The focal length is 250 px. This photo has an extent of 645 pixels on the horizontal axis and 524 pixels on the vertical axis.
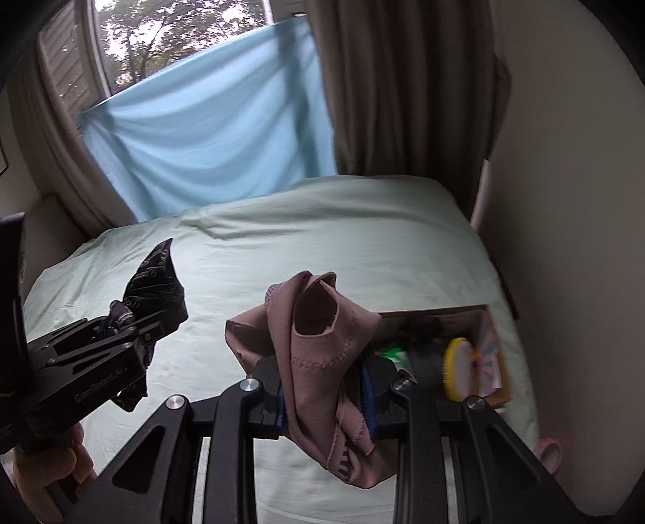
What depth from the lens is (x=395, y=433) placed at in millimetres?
64

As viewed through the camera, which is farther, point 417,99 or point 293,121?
point 293,121

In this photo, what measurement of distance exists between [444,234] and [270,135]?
74.3 centimetres

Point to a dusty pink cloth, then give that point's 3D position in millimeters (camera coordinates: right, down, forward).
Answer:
(323, 347), at (0, 26, 88)

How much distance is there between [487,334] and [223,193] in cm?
113.0

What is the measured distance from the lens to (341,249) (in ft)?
1.975

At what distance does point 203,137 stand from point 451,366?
1.112 metres

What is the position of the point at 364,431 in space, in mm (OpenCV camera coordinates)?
(16, 60, 81)

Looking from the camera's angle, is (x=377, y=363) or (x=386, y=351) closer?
(x=377, y=363)

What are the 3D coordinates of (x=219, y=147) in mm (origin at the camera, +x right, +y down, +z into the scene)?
(-440, -538, 868)

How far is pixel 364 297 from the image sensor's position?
511 millimetres

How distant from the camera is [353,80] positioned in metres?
0.507

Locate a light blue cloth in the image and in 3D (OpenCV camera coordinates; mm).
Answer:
(210, 133), at (-467, -583, 814)

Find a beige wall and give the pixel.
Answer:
(564, 242)

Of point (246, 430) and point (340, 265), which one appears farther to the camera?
point (340, 265)

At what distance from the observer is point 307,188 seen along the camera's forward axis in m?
0.726

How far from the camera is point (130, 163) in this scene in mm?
849

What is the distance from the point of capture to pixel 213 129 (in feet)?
2.633

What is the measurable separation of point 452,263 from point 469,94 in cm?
56.2

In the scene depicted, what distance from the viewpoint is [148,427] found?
0.049 metres

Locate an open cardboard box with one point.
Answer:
[502,378]
